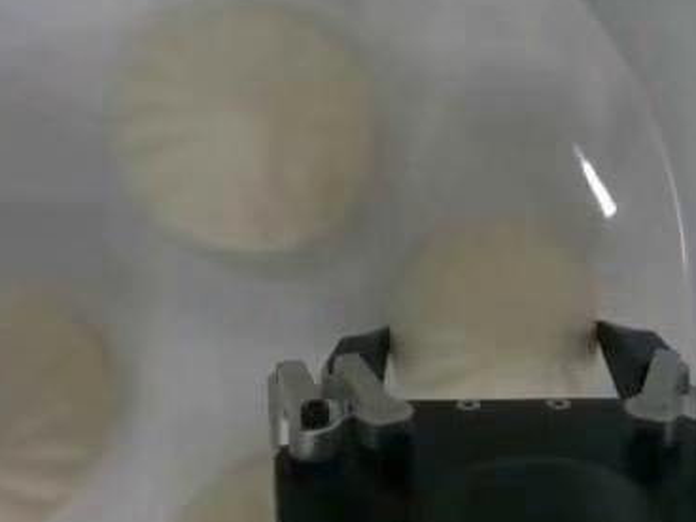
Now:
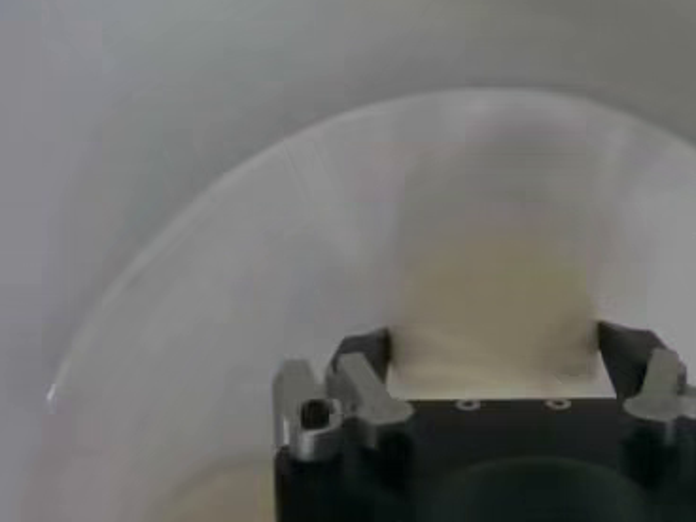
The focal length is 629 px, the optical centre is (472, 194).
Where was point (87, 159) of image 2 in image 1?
out of view
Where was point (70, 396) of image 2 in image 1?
out of view
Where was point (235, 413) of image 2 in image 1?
out of view
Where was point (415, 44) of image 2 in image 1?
out of view
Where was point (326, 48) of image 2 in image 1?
out of view
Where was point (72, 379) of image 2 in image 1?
out of view
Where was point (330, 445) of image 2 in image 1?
on the gripper
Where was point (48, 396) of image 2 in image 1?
out of view
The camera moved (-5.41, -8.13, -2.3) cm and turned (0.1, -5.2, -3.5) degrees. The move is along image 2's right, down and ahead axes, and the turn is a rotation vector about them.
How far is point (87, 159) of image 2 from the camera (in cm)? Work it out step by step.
In image 1: out of view, so can't triangulate
Depth by eye ~ 21.3 cm
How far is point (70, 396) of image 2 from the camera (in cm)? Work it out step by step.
In image 1: out of view, so can't triangulate
Depth by eye ~ 20.7 cm
